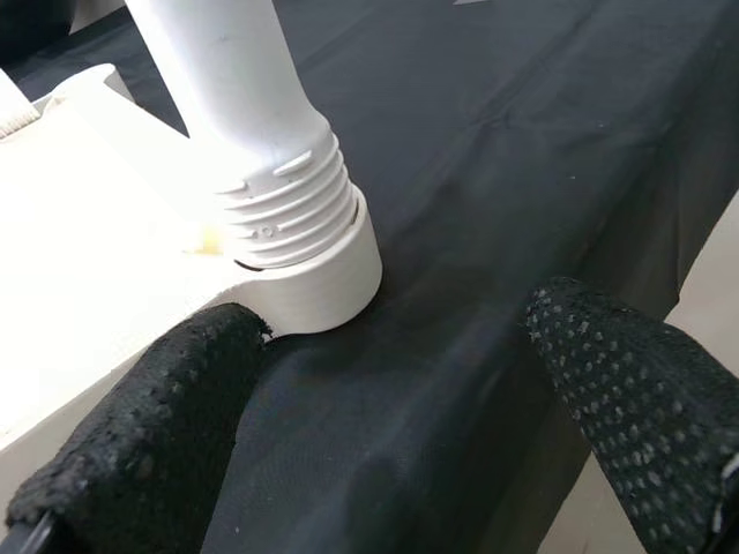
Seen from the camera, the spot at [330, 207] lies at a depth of 153 millimeters.
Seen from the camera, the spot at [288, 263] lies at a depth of 161 millimeters.
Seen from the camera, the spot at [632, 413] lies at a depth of 71 millimeters.
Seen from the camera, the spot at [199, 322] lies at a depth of 83 millimeters.
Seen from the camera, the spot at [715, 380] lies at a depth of 65 millimeters.
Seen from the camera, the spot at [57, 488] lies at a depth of 53 millimeters.
